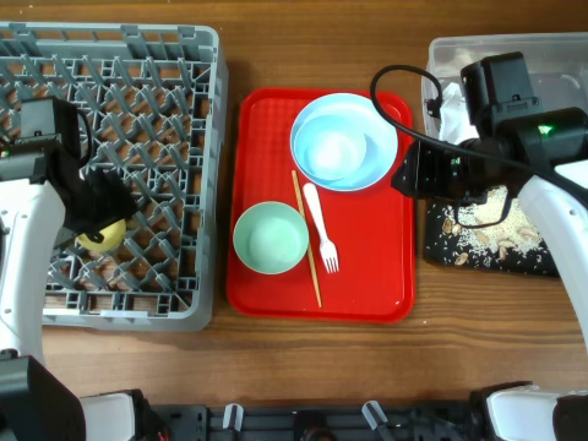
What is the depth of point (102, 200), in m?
0.710
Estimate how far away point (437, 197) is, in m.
0.648
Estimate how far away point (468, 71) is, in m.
0.570
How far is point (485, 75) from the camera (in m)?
0.553
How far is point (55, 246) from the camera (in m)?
0.692
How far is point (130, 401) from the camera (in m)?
0.680
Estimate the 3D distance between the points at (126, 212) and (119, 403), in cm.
23.7
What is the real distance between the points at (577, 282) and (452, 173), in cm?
20.3
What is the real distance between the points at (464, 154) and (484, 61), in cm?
9.8
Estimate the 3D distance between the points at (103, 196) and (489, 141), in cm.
46.6
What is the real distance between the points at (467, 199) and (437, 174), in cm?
5.1
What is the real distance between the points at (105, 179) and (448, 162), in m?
0.423
